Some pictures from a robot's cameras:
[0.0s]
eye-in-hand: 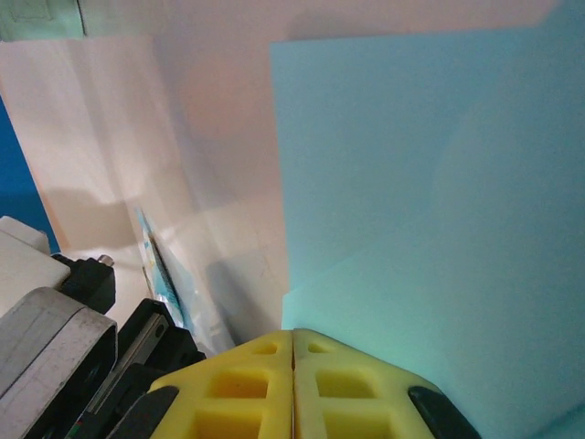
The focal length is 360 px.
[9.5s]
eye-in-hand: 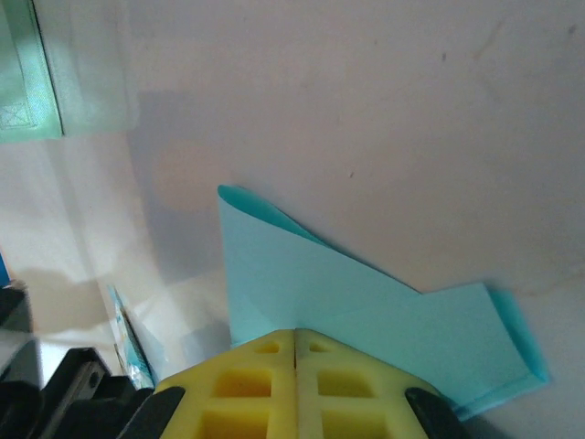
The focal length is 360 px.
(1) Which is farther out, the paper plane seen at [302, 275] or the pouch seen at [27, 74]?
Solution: pouch
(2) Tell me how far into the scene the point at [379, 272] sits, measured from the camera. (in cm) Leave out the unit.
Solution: 6.8
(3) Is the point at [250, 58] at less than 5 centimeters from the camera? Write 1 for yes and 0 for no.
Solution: 0
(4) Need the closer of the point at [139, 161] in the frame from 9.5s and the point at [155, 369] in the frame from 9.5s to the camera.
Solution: point at [139, 161] in the frame from 9.5s
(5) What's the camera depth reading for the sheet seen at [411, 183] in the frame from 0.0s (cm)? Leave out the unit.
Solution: 5.5
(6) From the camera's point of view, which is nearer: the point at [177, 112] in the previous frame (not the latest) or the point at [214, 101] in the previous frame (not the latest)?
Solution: point at [214, 101] in the previous frame (not the latest)
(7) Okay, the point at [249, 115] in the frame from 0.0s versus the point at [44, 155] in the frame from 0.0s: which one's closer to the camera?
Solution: point at [249, 115] in the frame from 0.0s
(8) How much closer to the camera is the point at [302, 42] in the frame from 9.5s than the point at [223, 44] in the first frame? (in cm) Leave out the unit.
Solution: 2.9
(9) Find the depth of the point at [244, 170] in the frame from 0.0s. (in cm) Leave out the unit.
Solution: 11.2
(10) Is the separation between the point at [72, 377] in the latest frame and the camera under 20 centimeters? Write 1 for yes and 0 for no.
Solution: 1
